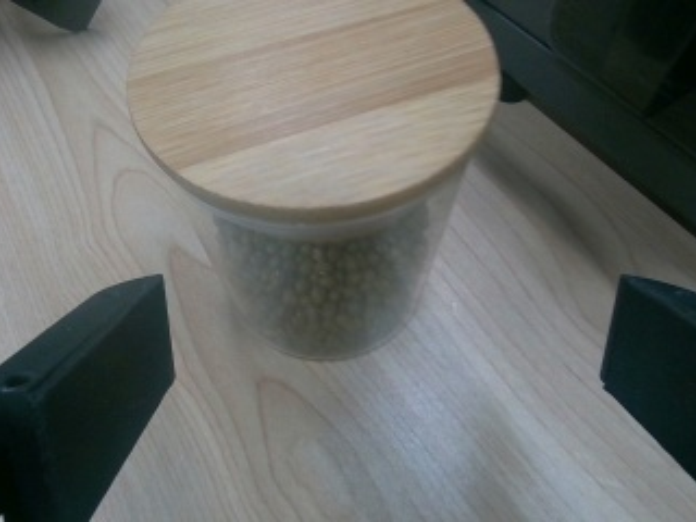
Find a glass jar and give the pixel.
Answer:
(320, 218)

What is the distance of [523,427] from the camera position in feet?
0.39

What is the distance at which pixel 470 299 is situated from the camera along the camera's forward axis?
0.14m

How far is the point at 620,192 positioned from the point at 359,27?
0.11m

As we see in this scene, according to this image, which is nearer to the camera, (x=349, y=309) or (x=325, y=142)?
(x=325, y=142)

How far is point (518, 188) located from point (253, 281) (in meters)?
0.10

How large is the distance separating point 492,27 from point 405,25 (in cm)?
9.3

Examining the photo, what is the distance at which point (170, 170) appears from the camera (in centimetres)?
7.2

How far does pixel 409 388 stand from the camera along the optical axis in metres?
0.12

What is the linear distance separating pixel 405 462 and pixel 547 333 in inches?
2.06

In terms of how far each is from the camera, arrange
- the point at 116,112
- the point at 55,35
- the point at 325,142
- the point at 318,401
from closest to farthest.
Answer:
the point at 325,142, the point at 318,401, the point at 116,112, the point at 55,35

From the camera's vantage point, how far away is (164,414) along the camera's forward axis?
122mm

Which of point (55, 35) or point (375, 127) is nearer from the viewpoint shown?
point (375, 127)

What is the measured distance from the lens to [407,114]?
0.07 metres

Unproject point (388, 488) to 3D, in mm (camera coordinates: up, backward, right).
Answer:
(-55, -114, 10)

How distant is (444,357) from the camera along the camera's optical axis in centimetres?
12.8

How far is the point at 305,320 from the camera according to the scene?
0.11 m

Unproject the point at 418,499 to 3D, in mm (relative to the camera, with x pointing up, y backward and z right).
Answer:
(-57, -112, 17)
